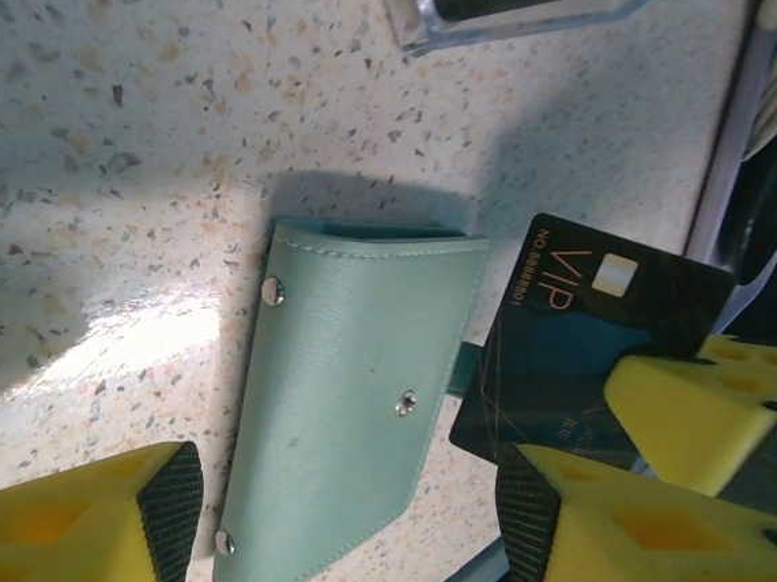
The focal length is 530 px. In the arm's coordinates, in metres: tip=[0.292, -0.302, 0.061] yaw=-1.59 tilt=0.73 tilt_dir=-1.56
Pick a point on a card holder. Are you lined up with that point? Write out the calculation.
Card holder: at (366, 302)
Where the gripper would land, going straight down: (211, 350)
Offset right in the image ~ 0.034 m
Offset up in the image ~ 0.009 m
Image right, in the arm's axes = (cos(yaw), sin(yaw)) = (cos(-1.59), sin(-1.59)) = (-0.019, -1.000)
Image up, in the arm's axes = (-sin(yaw), cos(yaw)) = (1.000, -0.019)
Move = offset right * image right + offset up * image up = 0.034 * (-0.019, -1.000) + 0.009 * (1.000, -0.019) = (0.008, -0.034) m
Target = tip + move = (0.292, -0.302) + (0.008, -0.034) = (0.300, -0.336) m
Distance to move = sqrt(0.008**2 + (-0.034)**2) = 0.035 m
Lined up (within 0.02 m)? 0.035 >= 0.02, so no
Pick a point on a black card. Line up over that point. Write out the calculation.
Black card: at (593, 297)
Where the gripper would land, going straight down: (211, 350)
Offset right in the image ~ 0.096 m
Offset up in the image ~ 0.000 m
Image right, in the arm's axes = (cos(yaw), sin(yaw)) = (cos(-1.59), sin(-1.59)) = (-0.019, -1.000)
Image up, in the arm's axes = (-sin(yaw), cos(yaw)) = (1.000, -0.019)
Move = offset right * image right + offset up * image up = 0.096 * (-0.019, -1.000) + 0.000 * (1.000, -0.019) = (-0.002, -0.096) m
Target = tip + move = (0.292, -0.302) + (-0.002, -0.096) = (0.290, -0.398) m
Distance to move = sqrt((-0.002)**2 + (-0.096)**2) = 0.096 m
Lined up before moving (within 0.02 m)? 0.096 >= 0.02, so no
